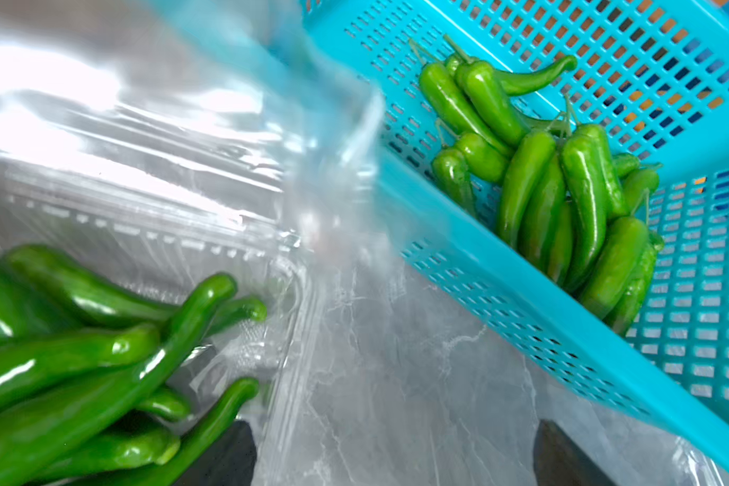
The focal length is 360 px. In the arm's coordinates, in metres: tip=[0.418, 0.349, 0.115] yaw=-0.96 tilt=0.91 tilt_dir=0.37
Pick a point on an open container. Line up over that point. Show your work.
Open container: at (158, 223)
Where the gripper would land: (335, 422)
Gap right in the image ~ -0.098 m
Gap up in the image ~ 0.086 m
Image right, in the arm's axes = (cos(yaw), sin(yaw)) = (cos(-0.96), sin(-0.96)) = (0.574, -0.819)
Image up, in the arm's axes = (-sin(yaw), cos(yaw)) = (0.819, 0.574)
Move = gap right * image right + gap up * image up = -0.098 * (0.574, -0.819) + 0.086 * (0.819, 0.574) = (0.014, 0.130) m
Goal = tip + move = (0.418, 0.349) + (0.014, 0.130) = (0.432, 0.479) m
Length of the move = sqrt(0.014**2 + 0.130**2) = 0.131 m
Lined up already (within 0.02 m)? 0.131 >= 0.02, so no
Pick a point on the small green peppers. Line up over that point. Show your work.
Small green peppers: at (32, 366)
Where the gripper would land: (335, 422)
Gap right in the image ~ -0.108 m
Gap up in the image ~ 0.017 m
Image right, in the arm's axes = (cos(yaw), sin(yaw)) = (cos(-0.96), sin(-0.96)) = (0.574, -0.819)
Image up, in the arm's axes = (-sin(yaw), cos(yaw)) = (0.819, 0.574)
Move = gap right * image right + gap up * image up = -0.108 * (0.574, -0.819) + 0.017 * (0.819, 0.574) = (-0.048, 0.098) m
Goal = tip + move = (0.418, 0.349) + (-0.048, 0.098) = (0.370, 0.447) m
Length of the move = sqrt((-0.048)**2 + 0.098**2) = 0.109 m
Lined up already (within 0.02 m)? 0.109 >= 0.02, so no
